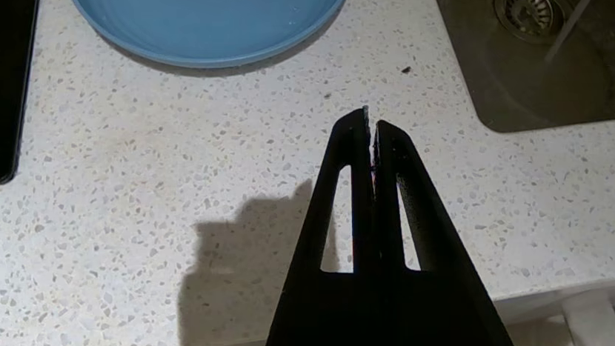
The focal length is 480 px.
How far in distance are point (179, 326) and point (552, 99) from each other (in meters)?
0.546

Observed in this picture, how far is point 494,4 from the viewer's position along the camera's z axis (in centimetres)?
65.9

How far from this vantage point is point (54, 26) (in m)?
0.334

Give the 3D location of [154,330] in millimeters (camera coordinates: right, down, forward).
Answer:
(-80, 82, 259)

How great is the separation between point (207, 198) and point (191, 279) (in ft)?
0.156

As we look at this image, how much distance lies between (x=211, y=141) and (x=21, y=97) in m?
0.126

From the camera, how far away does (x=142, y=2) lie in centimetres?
33.9

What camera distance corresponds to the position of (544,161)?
306 millimetres

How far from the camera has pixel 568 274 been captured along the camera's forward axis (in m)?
0.278

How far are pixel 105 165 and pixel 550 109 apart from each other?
1.762 feet

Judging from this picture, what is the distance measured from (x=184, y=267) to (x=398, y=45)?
0.687 feet

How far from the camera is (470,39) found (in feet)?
2.090

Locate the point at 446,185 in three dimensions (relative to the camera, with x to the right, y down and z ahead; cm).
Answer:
(8.7, 0.8, 29.7)

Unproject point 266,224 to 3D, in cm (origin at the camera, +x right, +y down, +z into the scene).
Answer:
(-2.4, 3.0, 28.4)

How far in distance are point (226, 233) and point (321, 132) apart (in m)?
0.087

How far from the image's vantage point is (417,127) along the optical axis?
12.36 inches

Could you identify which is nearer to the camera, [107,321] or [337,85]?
[107,321]

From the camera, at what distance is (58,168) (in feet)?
0.961

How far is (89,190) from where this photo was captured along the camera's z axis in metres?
0.288
